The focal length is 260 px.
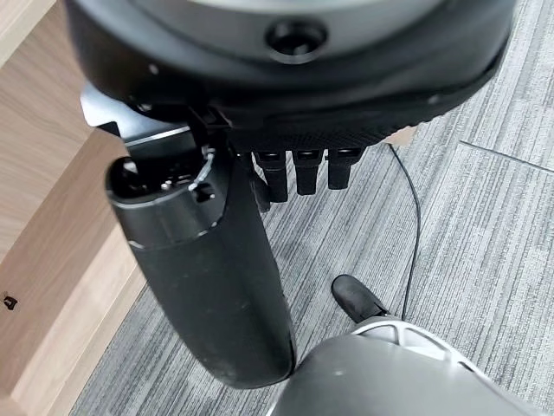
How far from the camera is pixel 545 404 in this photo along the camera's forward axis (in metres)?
0.41

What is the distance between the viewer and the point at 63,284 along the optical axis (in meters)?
0.42

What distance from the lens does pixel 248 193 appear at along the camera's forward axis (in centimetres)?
7.2

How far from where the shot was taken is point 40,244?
446 mm

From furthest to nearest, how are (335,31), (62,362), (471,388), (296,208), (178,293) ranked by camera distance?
(296,208) → (62,362) → (471,388) → (178,293) → (335,31)

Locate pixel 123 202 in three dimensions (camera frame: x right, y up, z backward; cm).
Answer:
(-3.4, 0.3, -5.7)

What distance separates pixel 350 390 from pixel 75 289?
18.36 inches

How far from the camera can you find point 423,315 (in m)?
0.48

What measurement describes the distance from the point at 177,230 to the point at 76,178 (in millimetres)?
539

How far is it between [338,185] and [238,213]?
0.09 metres

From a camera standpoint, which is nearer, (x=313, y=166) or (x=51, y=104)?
(x=313, y=166)

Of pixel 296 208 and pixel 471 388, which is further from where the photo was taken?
pixel 296 208

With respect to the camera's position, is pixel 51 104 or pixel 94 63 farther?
pixel 51 104

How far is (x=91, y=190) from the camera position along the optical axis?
0.46 meters

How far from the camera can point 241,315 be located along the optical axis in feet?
0.25

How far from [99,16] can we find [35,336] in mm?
545

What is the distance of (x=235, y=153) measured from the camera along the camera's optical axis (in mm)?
69

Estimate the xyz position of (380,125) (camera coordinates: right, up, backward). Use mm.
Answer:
(24, 21, -61)

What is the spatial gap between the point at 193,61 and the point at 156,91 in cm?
1.1

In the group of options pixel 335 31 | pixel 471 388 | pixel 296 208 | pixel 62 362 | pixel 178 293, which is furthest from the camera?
pixel 296 208

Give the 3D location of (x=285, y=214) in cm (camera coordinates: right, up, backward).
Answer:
(1.8, 0.5, -54.8)

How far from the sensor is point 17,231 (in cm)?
45.4

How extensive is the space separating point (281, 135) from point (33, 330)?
548mm
